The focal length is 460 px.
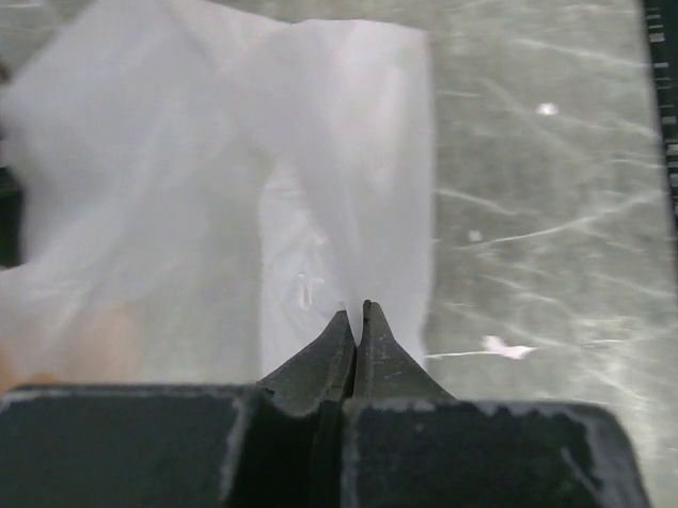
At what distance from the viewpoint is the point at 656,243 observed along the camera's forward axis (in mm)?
297

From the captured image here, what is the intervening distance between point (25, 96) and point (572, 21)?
0.468m

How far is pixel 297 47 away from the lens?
0.376 m

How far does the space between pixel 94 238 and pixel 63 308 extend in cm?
6.4

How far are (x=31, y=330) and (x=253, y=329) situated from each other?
195 mm

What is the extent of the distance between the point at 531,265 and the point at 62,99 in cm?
42.0

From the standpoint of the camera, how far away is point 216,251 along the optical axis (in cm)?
38.3

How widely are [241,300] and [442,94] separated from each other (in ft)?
0.732

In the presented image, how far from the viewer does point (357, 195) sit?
0.354 m

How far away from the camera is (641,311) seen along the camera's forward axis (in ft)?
0.971

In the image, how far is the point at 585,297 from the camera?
306 mm

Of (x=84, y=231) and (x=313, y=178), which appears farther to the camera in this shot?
(x=84, y=231)

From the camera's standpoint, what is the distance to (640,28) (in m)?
0.311

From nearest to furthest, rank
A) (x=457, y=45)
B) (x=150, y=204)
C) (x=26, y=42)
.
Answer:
1. (x=457, y=45)
2. (x=150, y=204)
3. (x=26, y=42)

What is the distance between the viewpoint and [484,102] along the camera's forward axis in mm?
336

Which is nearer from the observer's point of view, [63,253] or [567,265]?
[567,265]

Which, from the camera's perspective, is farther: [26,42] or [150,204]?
[26,42]

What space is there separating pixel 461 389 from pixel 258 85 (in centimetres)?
28.5

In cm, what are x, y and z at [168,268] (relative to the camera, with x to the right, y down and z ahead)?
(-13.8, 1.2, 39.1)

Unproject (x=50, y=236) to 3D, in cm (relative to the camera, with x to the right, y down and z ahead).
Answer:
(-24.3, -1.5, 41.3)

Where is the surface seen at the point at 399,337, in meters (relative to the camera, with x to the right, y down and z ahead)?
(0.046, 0.062, 0.338)

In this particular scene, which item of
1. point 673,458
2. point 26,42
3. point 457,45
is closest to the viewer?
point 673,458

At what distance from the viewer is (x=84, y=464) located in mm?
33
